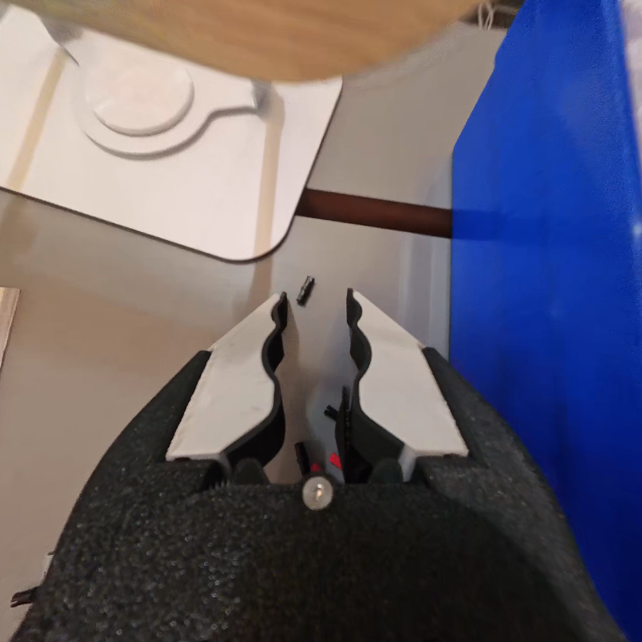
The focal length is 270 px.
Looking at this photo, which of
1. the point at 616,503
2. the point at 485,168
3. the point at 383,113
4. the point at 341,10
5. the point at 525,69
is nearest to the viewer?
the point at 341,10

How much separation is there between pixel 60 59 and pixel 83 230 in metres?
0.122

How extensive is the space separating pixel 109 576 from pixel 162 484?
1.6 centimetres

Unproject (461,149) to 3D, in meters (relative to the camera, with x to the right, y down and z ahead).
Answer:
(0.086, -0.105, 0.165)

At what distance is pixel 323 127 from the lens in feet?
0.577

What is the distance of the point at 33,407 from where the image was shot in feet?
0.457

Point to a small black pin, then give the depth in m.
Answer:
(305, 290), 0.155 m

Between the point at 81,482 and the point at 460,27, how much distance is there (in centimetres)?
38.1

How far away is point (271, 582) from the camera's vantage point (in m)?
0.041

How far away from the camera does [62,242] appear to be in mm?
157

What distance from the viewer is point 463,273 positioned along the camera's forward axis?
146 millimetres

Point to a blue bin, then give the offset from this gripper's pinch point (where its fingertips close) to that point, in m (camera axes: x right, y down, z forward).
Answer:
[549,243], offset (0.072, -0.009, -0.069)

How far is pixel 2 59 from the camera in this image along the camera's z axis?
17.3 centimetres

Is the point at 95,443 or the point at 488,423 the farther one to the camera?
the point at 95,443

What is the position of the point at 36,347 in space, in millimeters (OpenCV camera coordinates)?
(-153, 14, 145)

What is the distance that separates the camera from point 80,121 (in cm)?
16.3

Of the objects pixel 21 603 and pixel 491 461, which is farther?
pixel 21 603

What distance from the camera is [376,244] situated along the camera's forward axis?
0.547 ft

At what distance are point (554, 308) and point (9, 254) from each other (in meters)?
0.260
